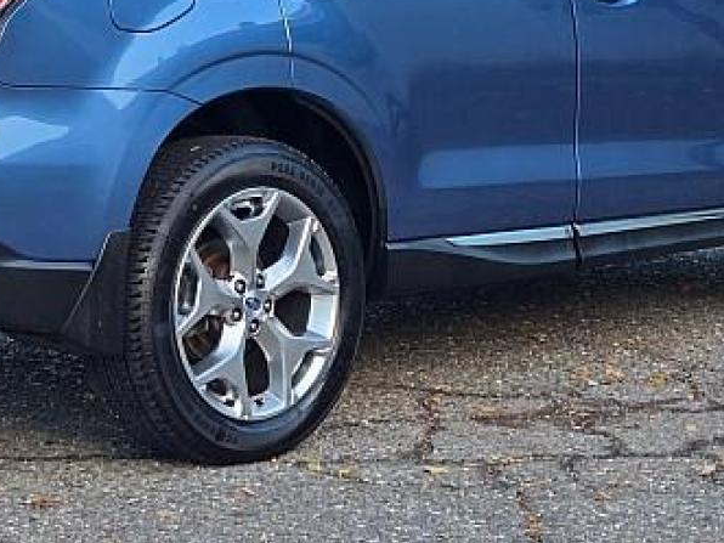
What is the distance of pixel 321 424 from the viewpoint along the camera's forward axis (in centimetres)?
554

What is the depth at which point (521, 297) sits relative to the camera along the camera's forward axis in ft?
24.1

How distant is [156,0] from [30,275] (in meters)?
0.67

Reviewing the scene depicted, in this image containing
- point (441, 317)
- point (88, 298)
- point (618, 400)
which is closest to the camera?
point (88, 298)

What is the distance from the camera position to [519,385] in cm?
604

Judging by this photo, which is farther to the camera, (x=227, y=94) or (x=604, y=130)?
(x=604, y=130)

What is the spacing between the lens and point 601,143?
6015 mm

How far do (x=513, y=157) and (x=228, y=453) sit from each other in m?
1.19

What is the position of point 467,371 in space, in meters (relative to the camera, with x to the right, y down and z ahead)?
(0.29, 0.28, 6.22)

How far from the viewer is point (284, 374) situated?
206 inches

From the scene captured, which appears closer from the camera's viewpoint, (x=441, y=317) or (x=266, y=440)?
(x=266, y=440)

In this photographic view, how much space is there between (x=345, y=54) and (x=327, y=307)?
0.61m

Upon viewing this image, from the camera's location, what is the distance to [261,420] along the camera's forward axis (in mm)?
5185

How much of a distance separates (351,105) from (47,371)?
4.53 ft

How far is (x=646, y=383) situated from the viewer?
6078mm

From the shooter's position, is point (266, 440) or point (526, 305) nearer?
point (266, 440)

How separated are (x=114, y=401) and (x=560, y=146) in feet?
5.02

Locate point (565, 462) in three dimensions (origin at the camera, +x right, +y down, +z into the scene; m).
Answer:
(0.47, 0.44, 5.22)

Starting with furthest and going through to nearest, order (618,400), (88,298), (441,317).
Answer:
(441,317), (618,400), (88,298)

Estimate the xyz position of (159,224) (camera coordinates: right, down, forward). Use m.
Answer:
(-0.45, -0.10, 4.90)

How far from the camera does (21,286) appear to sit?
4719 millimetres

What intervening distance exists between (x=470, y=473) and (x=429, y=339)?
62.5 inches

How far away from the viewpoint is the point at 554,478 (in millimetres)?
5072
